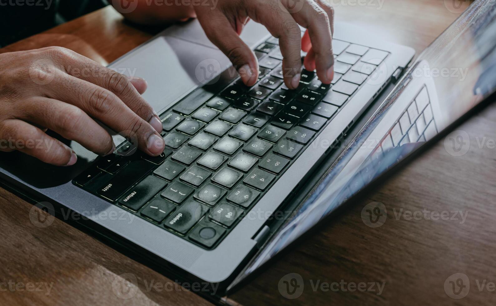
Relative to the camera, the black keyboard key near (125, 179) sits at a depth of 31.5 cm.
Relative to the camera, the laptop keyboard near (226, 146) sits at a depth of 34.0 cm.
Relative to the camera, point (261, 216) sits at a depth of 28.9 cm.
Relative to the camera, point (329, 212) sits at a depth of 29.1 cm.
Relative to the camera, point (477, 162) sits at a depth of 32.5 cm.
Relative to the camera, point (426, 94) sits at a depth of 35.2 cm.
